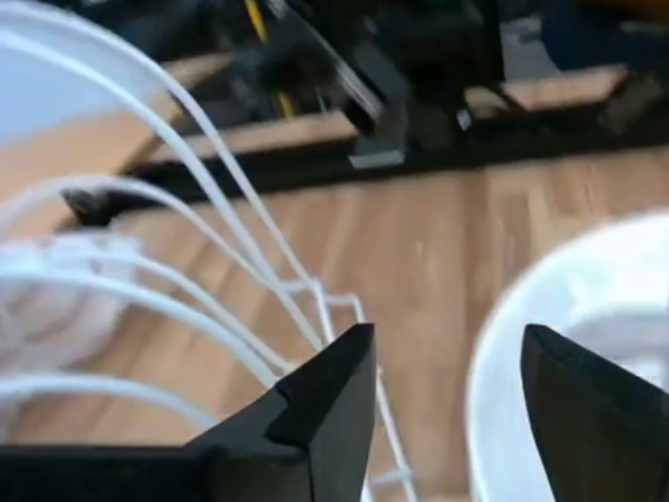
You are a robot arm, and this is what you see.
- Hey, which is nearer the camera, the point at 103,337 or the point at 403,391?
- The point at 403,391.
- Hey, which is nearer the camera, the point at 424,2 or the point at 125,68?
- The point at 125,68.
- Hey, which is nearer the camera, the point at 559,296 or the point at 535,197?
- The point at 559,296.
- Measure the point at 125,68 to the point at 240,254, straight line. [centimetres]
- Around 22.3 cm, point to point.
- How far do you reckon the point at 559,296 is from the point at 424,2 (centimetres)?
- Estimated: 26.1 cm.
- Work out how far the point at 240,254 is from the camera's viewpoint. [centimetres]
- About 45.2 cm from the camera.
